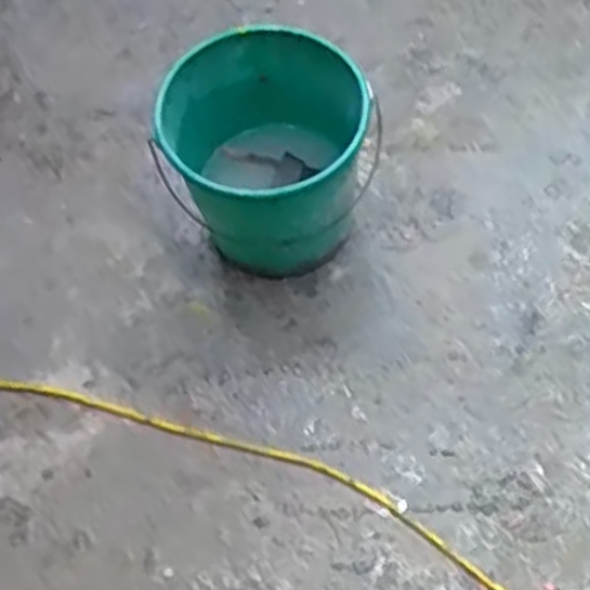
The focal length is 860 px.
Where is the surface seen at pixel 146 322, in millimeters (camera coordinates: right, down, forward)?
(-235, 45, 1400)

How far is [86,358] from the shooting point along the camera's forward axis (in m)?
1.36

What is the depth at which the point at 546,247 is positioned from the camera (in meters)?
1.38

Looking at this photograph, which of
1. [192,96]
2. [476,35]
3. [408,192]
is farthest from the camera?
[476,35]

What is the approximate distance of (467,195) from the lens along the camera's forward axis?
1.44 meters

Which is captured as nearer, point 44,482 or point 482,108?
point 44,482

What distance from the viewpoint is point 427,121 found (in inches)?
59.95

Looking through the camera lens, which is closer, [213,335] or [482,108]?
[213,335]

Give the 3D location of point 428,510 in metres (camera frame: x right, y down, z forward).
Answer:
(0.187, 0.303, 1.178)

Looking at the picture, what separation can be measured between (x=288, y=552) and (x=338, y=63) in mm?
728

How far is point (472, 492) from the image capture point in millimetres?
1188

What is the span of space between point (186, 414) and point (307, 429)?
0.19 metres

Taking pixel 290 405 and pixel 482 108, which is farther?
pixel 482 108

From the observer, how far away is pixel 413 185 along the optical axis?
1.46 m

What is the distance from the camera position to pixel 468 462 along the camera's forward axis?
121.0cm

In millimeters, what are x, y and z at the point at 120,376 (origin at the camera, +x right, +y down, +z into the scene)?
(-267, 127, 1350)

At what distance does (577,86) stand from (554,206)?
276 millimetres

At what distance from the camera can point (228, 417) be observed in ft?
4.29

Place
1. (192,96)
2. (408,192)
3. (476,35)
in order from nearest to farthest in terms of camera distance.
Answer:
(192,96) → (408,192) → (476,35)

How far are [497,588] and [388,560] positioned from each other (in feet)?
0.50

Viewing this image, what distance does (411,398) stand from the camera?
1277 millimetres

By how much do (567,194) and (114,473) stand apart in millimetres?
856

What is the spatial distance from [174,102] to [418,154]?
1.414 ft
